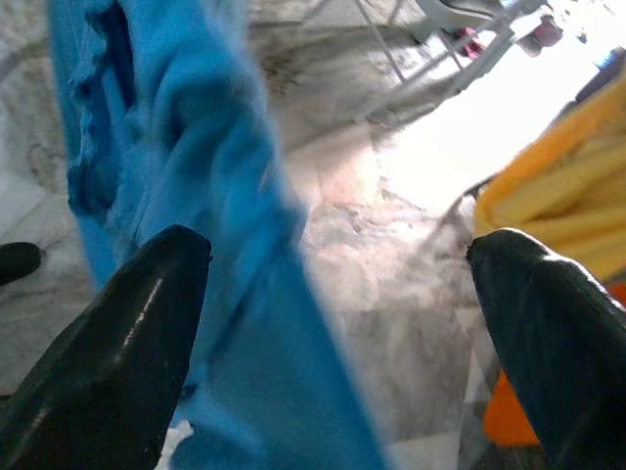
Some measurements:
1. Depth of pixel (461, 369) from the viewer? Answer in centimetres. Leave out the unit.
100.3
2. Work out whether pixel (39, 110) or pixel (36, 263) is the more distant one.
pixel (39, 110)
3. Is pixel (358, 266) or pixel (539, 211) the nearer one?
pixel (539, 211)
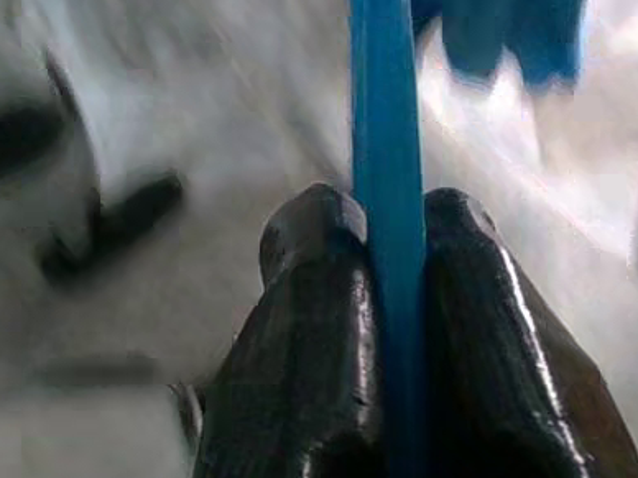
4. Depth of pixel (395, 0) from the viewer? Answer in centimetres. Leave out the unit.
9.6
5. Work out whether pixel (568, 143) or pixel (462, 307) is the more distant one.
pixel (568, 143)
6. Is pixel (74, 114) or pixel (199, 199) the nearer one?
pixel (74, 114)
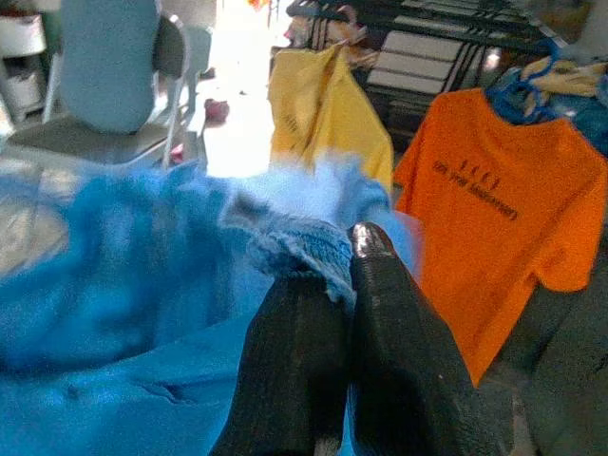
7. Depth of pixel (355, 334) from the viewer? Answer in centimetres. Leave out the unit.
6.5
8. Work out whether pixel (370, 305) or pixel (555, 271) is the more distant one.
pixel (555, 271)
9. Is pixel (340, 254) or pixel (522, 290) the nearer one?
pixel (340, 254)
